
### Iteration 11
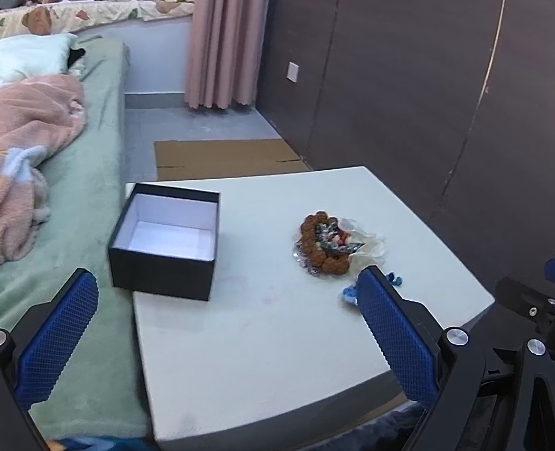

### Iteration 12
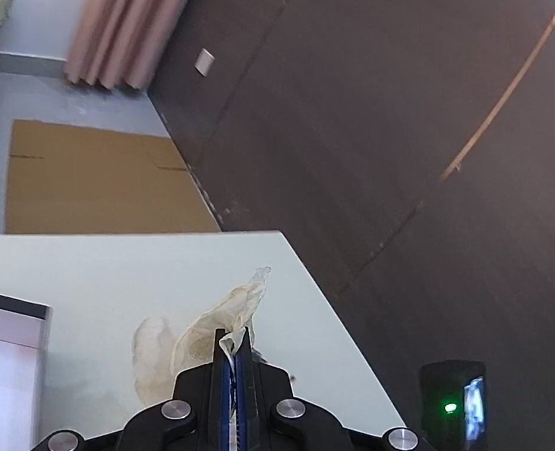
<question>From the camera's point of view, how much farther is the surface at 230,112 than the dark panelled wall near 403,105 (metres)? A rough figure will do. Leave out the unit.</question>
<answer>0.44</answer>
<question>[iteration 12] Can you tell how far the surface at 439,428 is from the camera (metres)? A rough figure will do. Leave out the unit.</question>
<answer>0.17</answer>
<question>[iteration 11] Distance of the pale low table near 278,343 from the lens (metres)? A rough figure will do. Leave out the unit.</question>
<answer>0.31</answer>
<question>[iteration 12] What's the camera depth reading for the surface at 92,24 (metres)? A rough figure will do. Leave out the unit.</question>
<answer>1.20</answer>
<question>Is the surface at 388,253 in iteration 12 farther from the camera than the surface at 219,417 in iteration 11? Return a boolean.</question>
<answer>true</answer>
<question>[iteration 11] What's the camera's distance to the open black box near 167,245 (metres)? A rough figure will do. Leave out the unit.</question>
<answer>0.38</answer>
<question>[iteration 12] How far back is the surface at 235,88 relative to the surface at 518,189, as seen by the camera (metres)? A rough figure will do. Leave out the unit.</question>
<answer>0.61</answer>
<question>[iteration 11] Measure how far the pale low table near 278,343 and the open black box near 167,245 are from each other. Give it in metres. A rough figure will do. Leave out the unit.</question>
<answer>0.18</answer>
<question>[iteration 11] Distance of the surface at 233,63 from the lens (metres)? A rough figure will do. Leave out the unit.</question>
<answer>1.66</answer>
